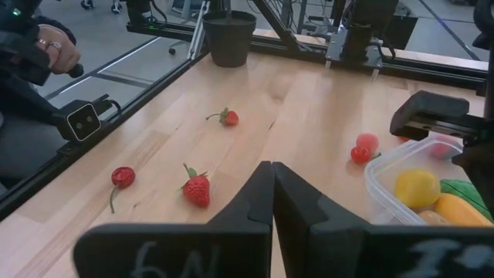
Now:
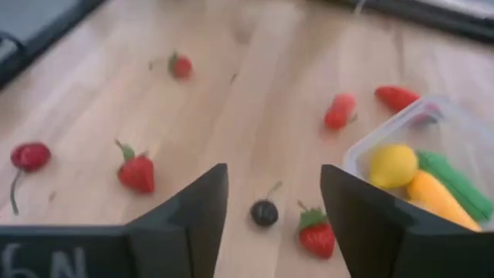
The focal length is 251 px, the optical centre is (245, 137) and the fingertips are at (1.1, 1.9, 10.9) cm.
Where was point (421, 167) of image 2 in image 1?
[446, 191]
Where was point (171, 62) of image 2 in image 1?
[223, 116]
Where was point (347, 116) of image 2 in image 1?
[371, 151]
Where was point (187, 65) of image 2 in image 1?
[235, 117]
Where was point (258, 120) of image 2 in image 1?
[292, 155]
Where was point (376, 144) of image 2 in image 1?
[393, 166]
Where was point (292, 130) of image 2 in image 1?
[322, 162]
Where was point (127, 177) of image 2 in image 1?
[191, 191]
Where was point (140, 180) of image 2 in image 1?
[200, 194]
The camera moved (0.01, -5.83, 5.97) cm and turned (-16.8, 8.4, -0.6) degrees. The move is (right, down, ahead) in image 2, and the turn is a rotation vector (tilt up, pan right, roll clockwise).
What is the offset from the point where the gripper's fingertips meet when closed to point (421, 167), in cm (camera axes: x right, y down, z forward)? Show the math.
In image 1: (446, 191)
Lens distortion: small
Corrected for the turn = (446, 191) rotated by (16.8, -8.4, 0.6) degrees = (388, 117)
Disparity in y = 117 - 167 = -50 px
Pixels from centre = 117 - 137 = -20 px
Depth = (focal length * move down - pixels from centre * move ahead) / disparity = (251 * (-5.83) - (-20) * 5.97) / (-50) = (-1463.33 - (-119.4)) / (-50) = -1343.93 / (-50) = 26.9 cm
Right of the camera ~ 19.1 cm
Down from the camera ~ 3.3 cm
Offset = (right, down, depth) - fingertips = (19.1, 3.3, 26.9) - (1.1, 1.9, 10.9) = (18.0, 1.4, 16.0) cm
If I closed now, would that point be between the fingertips? no
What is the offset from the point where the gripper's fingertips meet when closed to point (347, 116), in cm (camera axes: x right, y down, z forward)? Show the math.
In image 1: (371, 151)
Lens distortion: small
Corrected for the turn = (371, 151) rotated by (16.8, -8.4, 0.6) degrees = (330, 79)
Disparity in y = 79 - 116 = -37 px
Pixels from centre = 79 - 137 = -58 px
Depth = (focal length * move down - pixels from centre * move ahead) / disparity = (251 * (-5.83) - (-58) * 5.97) / (-37) = (-1463.33 - (-346.26)) / (-37) = -1117.07 / (-37) = 30.2 cm
Right of the camera = (x - centre x) * depth / focal length = (347 - 245) * 30.2 / 251 = 12.3 cm
Down from the camera = (y - centre y) * depth / focal length = (116 - 137) * 30.2 / 251 = -2.5 cm
Offset = (right, down, depth) - fingertips = (12.3, -2.5, 30.2) - (1.1, 1.9, 10.9) = (11.2, -4.4, 19.3) cm
If I closed now, would that point be between the fingertips? no
